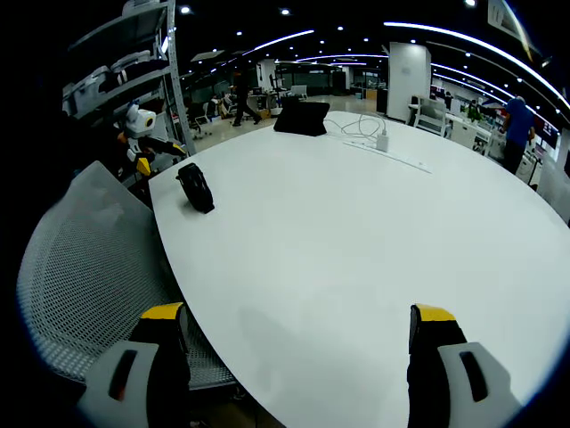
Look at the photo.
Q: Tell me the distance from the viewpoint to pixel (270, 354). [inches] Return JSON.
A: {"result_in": 6.3}
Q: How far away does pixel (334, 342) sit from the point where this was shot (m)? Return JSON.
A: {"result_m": 0.164}
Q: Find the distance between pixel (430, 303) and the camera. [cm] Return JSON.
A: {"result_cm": 17.5}
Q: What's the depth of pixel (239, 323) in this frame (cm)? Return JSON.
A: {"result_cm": 18.7}
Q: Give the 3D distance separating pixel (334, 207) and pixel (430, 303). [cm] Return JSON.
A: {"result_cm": 22.6}
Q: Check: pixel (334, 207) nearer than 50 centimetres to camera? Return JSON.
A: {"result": true}
